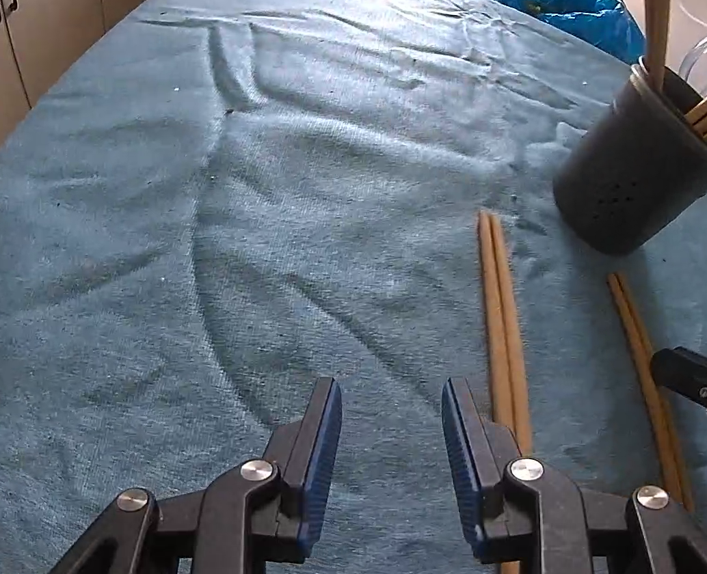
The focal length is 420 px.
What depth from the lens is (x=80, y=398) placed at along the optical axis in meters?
0.130

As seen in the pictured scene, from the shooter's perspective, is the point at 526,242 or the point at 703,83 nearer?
the point at 526,242

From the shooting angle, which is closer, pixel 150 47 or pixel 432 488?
pixel 432 488

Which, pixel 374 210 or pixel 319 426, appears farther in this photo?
pixel 374 210

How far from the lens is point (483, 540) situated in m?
0.062

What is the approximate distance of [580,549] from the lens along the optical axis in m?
0.051

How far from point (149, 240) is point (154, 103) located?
0.099m

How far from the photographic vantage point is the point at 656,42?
136 millimetres

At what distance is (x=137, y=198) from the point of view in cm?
17.7

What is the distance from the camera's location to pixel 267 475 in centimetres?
7.7

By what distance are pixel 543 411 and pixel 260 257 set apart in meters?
0.140

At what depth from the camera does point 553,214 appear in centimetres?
22.7

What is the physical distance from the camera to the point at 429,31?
31.4 cm

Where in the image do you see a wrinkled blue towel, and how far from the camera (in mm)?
(137, 206), 175 mm

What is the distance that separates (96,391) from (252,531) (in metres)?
0.104

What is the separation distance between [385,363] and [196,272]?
0.086m

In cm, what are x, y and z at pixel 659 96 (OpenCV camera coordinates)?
(14.4, -9.2, 14.6)

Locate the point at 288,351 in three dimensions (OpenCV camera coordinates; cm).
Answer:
(-2.5, 2.5, 15.8)
